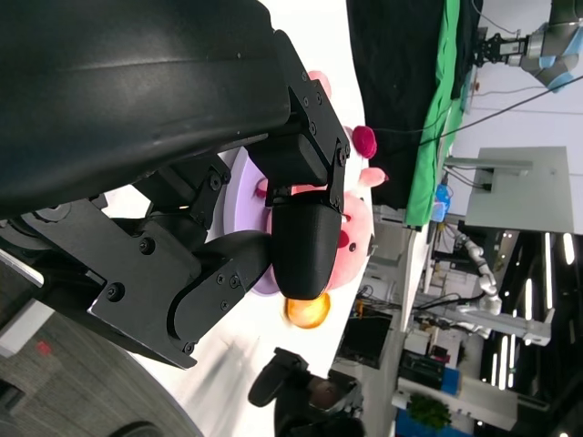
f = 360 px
**The spot at [142, 384] and the spot at [428, 367]: which of them is farther from the lens? Tell me briefly.**
The spot at [428, 367] lies farther out.

**I want to know how far the spot at [91, 416] is from the camera. (Unit: centimetres) No need to be exact. Tell me briefly.**
Maybe 106 centimeters.

**Which is more close to camera, the spot at [553, 167] or the spot at [349, 349]? Tell me briefly.**
The spot at [553, 167] is nearer.

**camera to the spot at [356, 212] distance pls
(Unit: centimetres) No need to be exact. Tell me briefly.**
Roughly 37 centimeters.

